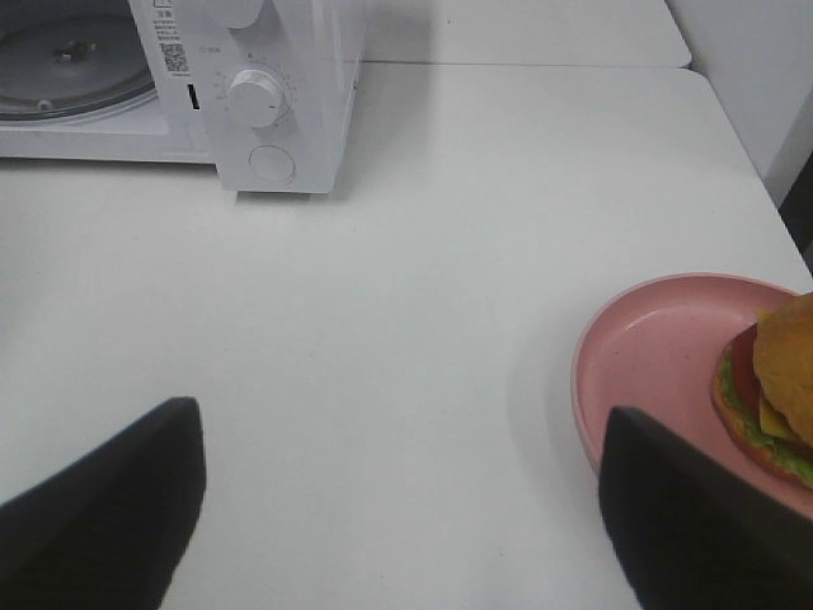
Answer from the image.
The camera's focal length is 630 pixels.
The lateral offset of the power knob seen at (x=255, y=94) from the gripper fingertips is 96 mm left.
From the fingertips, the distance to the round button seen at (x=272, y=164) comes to 416 mm.
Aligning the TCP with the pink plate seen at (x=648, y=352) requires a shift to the right.
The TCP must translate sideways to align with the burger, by 194 mm right.
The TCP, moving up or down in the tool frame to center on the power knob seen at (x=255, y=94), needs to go 36 mm up.
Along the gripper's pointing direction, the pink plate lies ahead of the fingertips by 263 mm.
